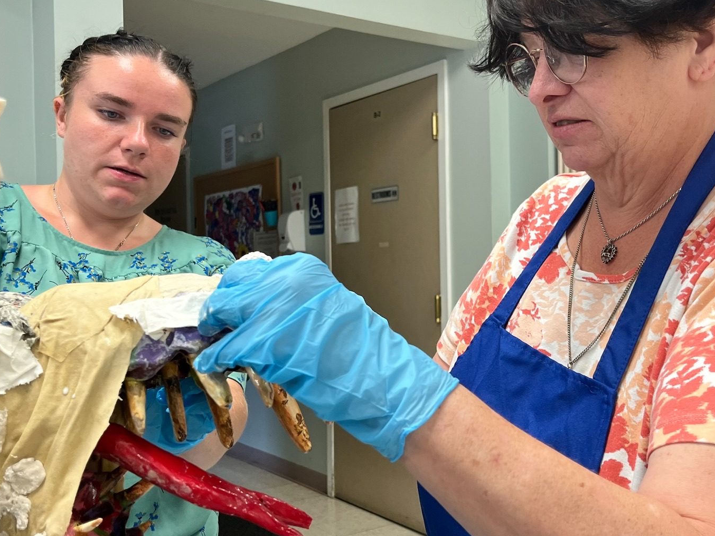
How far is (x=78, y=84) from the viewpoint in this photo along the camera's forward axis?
1.27m

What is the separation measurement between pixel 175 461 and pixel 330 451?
377 centimetres

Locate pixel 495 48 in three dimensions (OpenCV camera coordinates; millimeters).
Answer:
(189, -300, 1005)

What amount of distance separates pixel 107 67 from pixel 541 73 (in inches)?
29.4

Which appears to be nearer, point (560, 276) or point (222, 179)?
point (560, 276)

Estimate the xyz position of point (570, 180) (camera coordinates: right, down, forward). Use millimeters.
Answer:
(342, -140, 1178)

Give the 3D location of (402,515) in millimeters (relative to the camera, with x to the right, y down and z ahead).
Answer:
(235, 1280, 3861)

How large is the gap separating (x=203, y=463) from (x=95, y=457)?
361 millimetres

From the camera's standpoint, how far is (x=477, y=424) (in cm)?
64

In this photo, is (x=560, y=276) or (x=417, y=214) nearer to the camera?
(x=560, y=276)

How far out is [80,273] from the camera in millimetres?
1196

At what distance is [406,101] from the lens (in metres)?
3.77

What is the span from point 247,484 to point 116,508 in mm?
4077

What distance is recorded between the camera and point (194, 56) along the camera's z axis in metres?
4.96

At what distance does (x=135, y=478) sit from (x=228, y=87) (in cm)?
461

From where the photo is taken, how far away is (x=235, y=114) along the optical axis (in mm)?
5312

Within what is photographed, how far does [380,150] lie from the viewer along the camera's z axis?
157 inches

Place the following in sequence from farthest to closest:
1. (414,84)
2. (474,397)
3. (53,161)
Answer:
(414,84), (53,161), (474,397)

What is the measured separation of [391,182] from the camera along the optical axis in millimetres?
3910

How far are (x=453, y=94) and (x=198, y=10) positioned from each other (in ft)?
5.08

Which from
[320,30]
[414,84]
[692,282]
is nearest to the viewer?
[692,282]

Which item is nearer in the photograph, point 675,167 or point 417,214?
point 675,167

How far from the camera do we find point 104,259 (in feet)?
4.07
